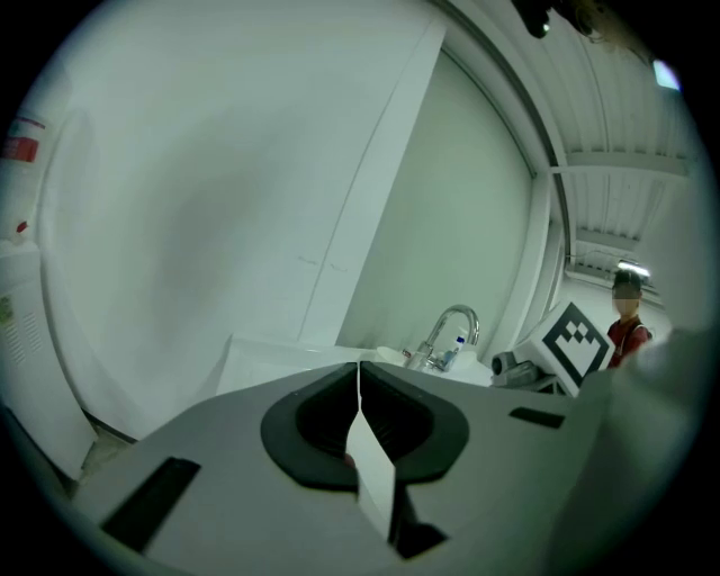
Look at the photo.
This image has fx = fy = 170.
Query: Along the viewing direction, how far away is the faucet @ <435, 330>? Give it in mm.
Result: 457 millimeters.
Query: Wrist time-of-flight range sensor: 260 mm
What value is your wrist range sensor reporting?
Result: 260 mm
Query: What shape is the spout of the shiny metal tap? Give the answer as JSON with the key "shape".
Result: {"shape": "curved"}
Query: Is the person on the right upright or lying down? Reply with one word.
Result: Upright
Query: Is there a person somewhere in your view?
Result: Yes, there is a person over on the right.
